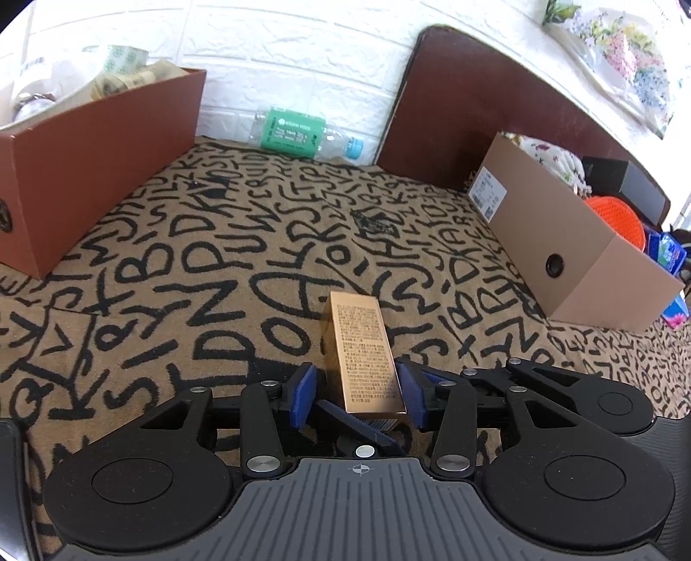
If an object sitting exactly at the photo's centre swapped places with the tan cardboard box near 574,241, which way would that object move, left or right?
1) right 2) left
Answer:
1)
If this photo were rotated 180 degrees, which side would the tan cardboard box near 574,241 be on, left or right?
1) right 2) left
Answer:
2)
